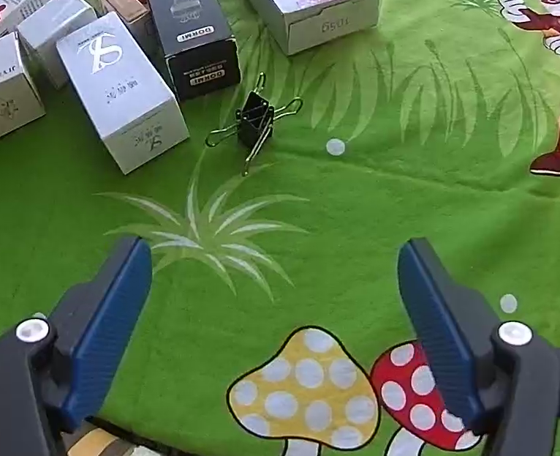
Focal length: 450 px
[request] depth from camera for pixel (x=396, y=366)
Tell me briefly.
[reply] Close to 19.4 centimetres.
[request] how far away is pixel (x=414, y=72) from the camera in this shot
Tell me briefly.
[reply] It's roughly 25.1 centimetres from the lens.
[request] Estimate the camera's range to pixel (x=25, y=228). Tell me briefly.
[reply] Roughly 21.8 centimetres from the viewpoint.
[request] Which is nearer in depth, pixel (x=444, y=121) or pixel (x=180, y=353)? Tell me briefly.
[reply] It looks like pixel (x=180, y=353) is nearer.
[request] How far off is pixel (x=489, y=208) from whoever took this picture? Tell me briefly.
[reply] The camera is 21.8 centimetres from pixel (x=489, y=208).
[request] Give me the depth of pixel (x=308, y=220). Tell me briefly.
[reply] It's about 21.9 centimetres away.
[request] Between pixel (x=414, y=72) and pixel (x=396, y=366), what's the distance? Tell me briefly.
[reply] Straight line: 16.9 centimetres.
